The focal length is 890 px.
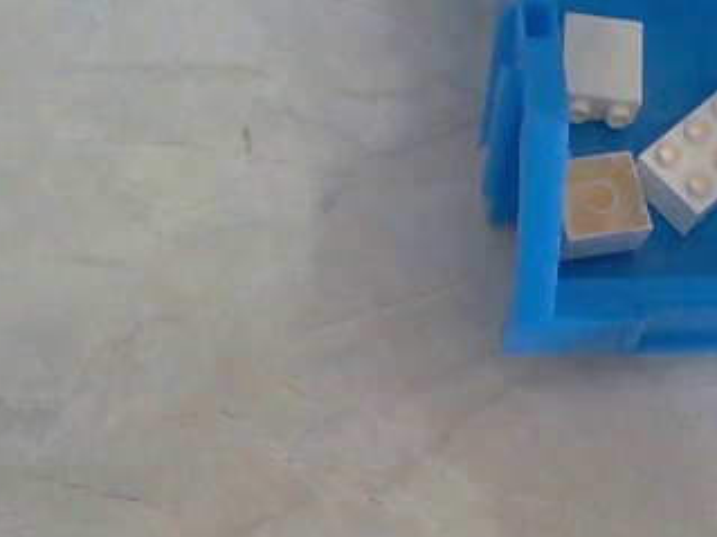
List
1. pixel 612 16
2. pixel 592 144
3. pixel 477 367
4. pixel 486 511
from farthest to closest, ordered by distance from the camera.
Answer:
pixel 612 16, pixel 592 144, pixel 477 367, pixel 486 511

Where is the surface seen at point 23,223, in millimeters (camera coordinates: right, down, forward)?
(-120, -15, 344)

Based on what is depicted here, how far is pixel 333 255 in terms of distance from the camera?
1.094 feet

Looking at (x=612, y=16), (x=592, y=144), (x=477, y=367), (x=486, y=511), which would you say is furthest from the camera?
(x=612, y=16)

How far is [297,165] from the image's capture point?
34.9 centimetres

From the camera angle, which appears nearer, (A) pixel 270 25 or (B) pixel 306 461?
(B) pixel 306 461

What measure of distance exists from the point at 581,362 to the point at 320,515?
0.107 m

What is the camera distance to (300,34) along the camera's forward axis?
37.3cm

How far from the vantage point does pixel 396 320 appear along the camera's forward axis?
32.2 centimetres

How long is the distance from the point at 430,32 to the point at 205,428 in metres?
0.183

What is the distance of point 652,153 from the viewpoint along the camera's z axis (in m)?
0.321

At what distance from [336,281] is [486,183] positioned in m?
0.066

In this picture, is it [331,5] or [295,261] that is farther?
[331,5]

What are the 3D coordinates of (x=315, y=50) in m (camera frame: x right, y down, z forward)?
(-0.016, -0.087, 0.370)

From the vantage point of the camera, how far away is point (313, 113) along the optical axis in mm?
358

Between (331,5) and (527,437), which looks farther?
(331,5)

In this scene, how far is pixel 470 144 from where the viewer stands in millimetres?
349

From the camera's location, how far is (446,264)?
330mm

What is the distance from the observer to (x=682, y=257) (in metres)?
0.325

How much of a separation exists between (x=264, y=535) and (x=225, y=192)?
12.9cm

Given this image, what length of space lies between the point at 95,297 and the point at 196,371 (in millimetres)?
46

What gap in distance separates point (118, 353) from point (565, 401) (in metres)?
0.158

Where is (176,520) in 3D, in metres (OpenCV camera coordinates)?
(-0.060, 0.084, 0.298)
